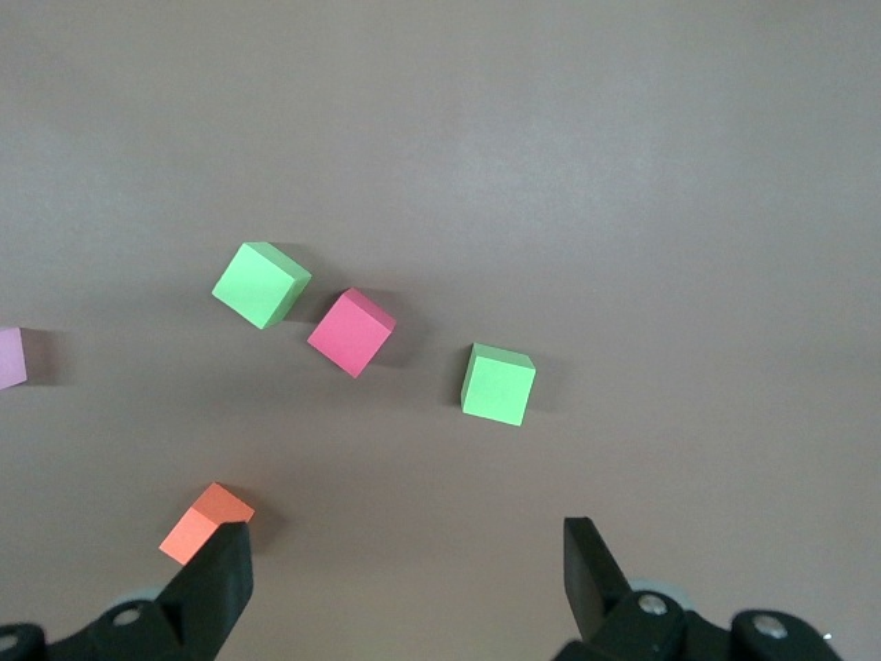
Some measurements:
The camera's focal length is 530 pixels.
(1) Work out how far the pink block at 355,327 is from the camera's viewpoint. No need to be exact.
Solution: 51 centimetres.
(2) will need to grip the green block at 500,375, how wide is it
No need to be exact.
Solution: 6 centimetres.
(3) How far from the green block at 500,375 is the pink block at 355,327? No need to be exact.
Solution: 15 centimetres.
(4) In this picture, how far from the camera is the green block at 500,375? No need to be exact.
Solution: 52 centimetres.
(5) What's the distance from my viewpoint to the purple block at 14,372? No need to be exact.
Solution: 57 centimetres.
